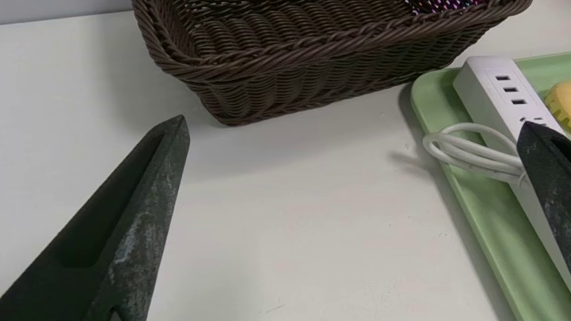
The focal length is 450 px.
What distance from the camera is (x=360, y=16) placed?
0.445m

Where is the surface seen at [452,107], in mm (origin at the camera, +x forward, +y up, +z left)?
(380, 46, -148)

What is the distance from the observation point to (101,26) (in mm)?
458

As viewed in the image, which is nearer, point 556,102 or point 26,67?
point 556,102

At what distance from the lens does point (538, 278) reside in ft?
0.951

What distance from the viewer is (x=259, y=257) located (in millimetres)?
308

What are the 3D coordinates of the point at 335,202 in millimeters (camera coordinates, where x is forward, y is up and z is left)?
(332, -31, -38)

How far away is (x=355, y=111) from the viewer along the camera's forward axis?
384 mm

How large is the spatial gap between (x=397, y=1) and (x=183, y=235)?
1.059ft

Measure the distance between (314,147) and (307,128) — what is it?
21 millimetres

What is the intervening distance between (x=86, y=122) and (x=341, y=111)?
215 mm

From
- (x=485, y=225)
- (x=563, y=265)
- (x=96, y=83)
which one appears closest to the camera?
(x=563, y=265)

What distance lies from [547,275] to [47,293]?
1.029 feet

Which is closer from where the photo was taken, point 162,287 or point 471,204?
point 162,287

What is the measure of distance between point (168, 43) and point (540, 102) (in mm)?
289

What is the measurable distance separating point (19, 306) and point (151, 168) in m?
0.036

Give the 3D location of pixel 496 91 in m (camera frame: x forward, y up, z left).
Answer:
(0.346, 0.056, -0.171)

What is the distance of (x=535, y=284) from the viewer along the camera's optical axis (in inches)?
11.32

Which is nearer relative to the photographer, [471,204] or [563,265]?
[563,265]

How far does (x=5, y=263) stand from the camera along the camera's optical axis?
0.310 metres

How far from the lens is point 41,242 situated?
12.57 inches

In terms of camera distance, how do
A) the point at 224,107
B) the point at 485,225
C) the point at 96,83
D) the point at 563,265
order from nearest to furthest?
the point at 563,265
the point at 485,225
the point at 224,107
the point at 96,83

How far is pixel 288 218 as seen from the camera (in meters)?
0.325
